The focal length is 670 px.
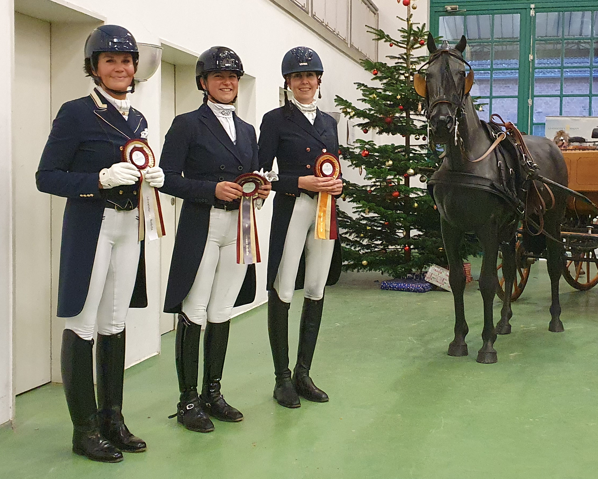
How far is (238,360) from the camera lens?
4449mm

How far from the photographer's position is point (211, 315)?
3.18m

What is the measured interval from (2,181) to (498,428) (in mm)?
2606

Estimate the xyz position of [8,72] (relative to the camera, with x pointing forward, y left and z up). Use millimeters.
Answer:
(3078, 1335, 769)

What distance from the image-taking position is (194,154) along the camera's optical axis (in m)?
3.06

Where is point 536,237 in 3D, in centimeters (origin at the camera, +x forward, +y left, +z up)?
(580, -206, 2)

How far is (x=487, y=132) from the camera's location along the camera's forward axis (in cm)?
457

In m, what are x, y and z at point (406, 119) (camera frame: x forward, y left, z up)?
(7.60, -1.22, 1.36)

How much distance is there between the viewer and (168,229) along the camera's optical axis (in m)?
5.29

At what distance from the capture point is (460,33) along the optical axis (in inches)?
461

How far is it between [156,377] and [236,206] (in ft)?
4.83

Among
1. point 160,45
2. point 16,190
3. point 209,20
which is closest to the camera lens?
point 16,190

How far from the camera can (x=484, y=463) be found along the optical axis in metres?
2.79

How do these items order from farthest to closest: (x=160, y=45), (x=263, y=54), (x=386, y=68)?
(x=386, y=68) > (x=263, y=54) > (x=160, y=45)

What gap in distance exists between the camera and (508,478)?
2.65 metres

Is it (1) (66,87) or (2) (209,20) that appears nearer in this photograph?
(1) (66,87)

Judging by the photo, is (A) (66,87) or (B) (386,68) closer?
(A) (66,87)

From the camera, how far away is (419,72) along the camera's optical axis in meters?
4.53

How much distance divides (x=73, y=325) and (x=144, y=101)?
1.99 meters

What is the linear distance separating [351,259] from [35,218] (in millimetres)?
4457

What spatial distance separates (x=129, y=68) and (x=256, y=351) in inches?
98.0

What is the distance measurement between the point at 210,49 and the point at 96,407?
1.64 metres

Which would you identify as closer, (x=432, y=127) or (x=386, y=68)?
(x=432, y=127)
